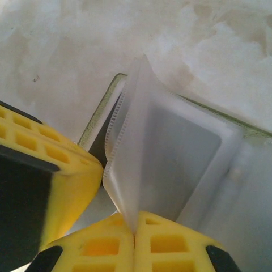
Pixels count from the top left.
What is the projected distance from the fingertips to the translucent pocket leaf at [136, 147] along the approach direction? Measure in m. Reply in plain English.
Looking down the gripper's axis, the fingertips are behind the translucent pocket leaf at [136, 147] by 0.024 m.

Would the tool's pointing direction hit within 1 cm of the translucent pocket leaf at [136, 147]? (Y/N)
N.

